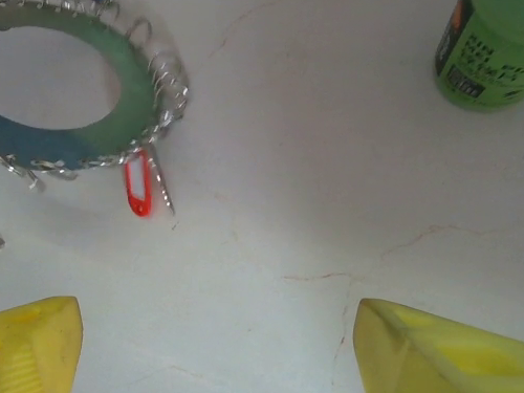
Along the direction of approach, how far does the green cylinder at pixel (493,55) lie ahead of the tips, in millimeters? 87
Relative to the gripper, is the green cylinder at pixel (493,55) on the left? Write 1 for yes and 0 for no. 0
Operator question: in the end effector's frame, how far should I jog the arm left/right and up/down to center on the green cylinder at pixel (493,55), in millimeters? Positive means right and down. [102, -43]
